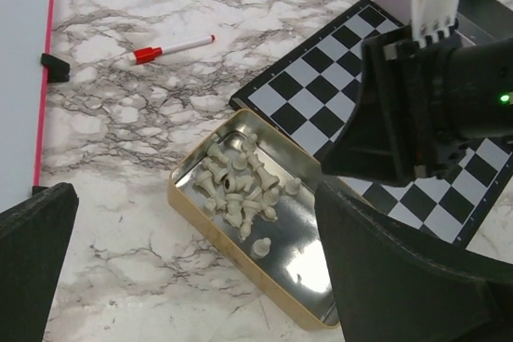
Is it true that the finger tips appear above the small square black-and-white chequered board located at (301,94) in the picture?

No.

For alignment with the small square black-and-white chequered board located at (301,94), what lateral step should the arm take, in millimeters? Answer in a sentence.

The side offset from the fingertips to the small square black-and-white chequered board located at (301,94) works out to 111 millimeters to the right.

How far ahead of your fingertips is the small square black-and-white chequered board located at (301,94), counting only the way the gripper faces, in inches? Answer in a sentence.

The remaining forward travel before the fingers are even with the small square black-and-white chequered board located at (301,94) is 10.2 inches.

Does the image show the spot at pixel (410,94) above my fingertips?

Yes.

